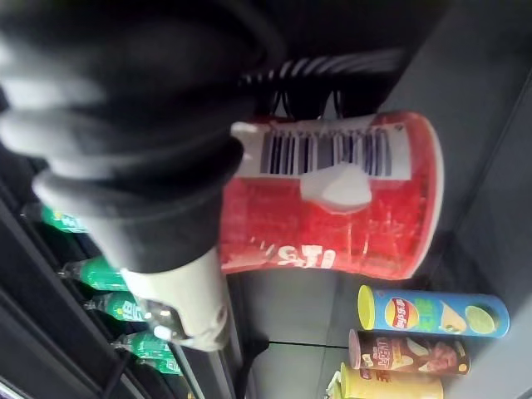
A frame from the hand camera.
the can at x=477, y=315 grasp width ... 5.3cm.
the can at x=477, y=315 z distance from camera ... 33.1cm.
